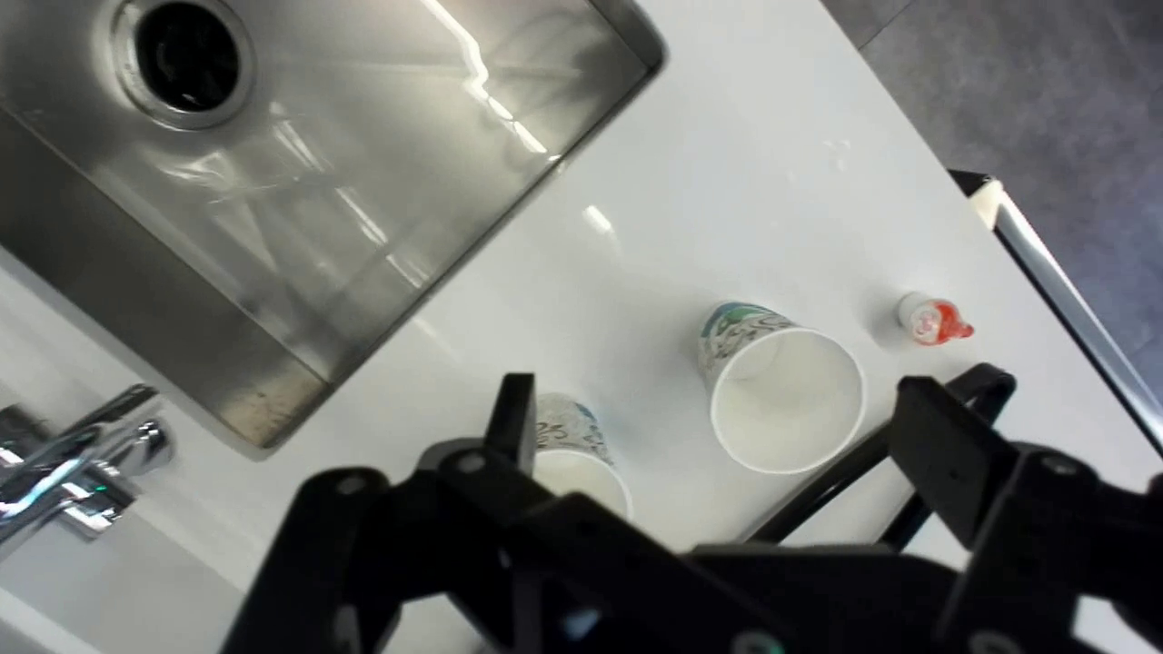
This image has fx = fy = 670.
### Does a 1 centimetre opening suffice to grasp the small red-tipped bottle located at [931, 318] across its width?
no

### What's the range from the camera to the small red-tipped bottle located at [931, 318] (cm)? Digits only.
45.0

